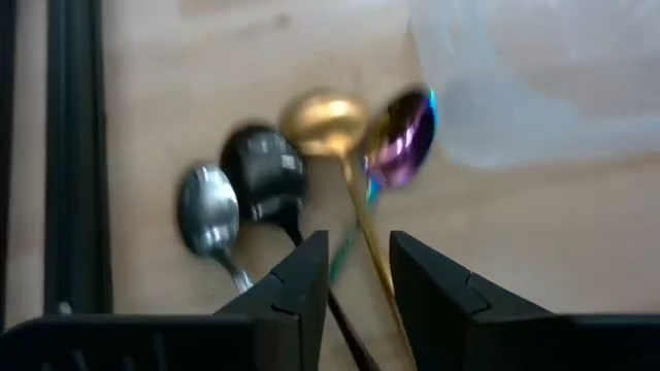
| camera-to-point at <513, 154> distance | 19.8 cm. |
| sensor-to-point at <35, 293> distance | 16.8 cm. |
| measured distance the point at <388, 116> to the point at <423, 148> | 2.6 cm. |
